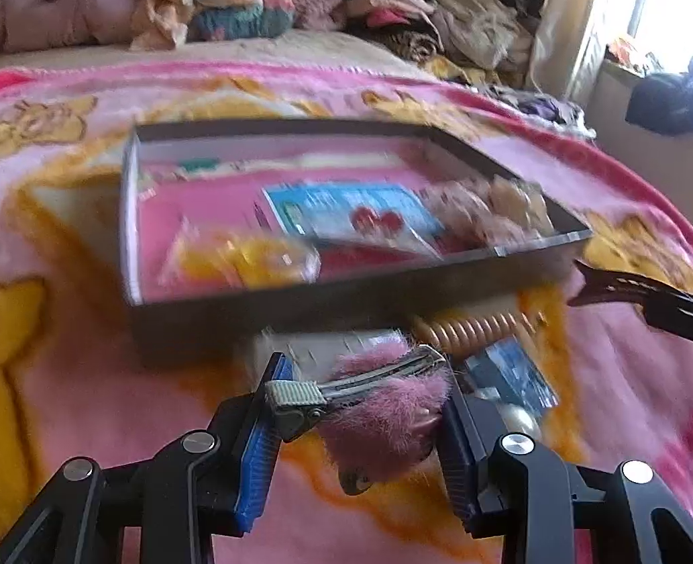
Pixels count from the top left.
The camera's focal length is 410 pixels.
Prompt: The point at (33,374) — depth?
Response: ~14.0 centimetres.

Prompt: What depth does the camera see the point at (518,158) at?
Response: ~49.7 centimetres.

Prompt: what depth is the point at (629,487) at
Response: ~5.8 centimetres.

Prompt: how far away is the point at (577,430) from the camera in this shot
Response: ~18.5 centimetres.

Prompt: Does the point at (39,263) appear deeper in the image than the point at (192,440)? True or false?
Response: True.

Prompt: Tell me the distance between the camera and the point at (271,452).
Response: ~9.0 centimetres.

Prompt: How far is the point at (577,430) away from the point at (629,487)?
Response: ~15.0 centimetres.

